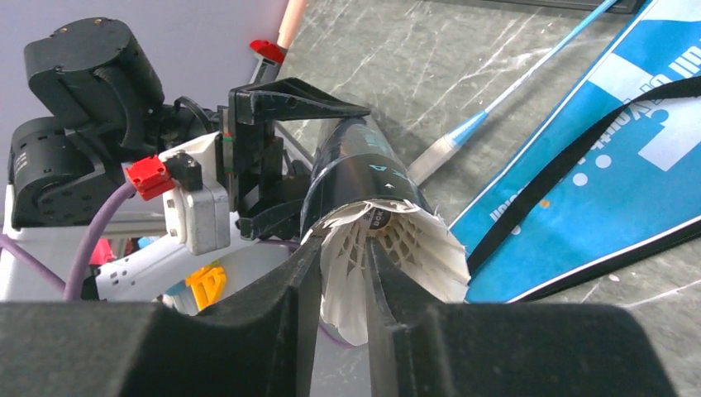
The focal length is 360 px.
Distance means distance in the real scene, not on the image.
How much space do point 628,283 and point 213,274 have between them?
2.322ft

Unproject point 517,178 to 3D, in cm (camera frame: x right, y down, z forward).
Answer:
(16.6, -1.9, 36.9)

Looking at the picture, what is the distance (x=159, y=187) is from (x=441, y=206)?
1.059 ft

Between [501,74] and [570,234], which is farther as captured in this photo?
[501,74]

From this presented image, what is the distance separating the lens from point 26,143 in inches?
10.79

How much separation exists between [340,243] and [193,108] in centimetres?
20.2

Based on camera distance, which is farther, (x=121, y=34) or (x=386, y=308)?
(x=121, y=34)

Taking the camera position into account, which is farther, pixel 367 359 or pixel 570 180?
pixel 367 359

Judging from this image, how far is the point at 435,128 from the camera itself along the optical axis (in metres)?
0.45

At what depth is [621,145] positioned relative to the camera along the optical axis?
0.31m

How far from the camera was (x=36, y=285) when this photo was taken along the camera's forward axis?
1.107 feet

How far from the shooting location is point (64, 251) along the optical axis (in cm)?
31.7

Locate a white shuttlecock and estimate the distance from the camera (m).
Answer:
(412, 248), 0.175 m

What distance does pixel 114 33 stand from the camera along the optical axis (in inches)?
9.70

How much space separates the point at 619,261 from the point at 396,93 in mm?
318

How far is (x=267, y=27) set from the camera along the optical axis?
2.135 ft

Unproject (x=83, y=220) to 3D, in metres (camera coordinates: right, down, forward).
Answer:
(-0.228, 0.020, 0.297)

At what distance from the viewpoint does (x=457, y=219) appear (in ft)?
1.34
